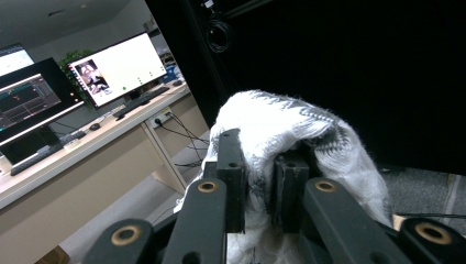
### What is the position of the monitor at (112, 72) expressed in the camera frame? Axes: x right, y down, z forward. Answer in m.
[-0.884, -0.447, 1.749]

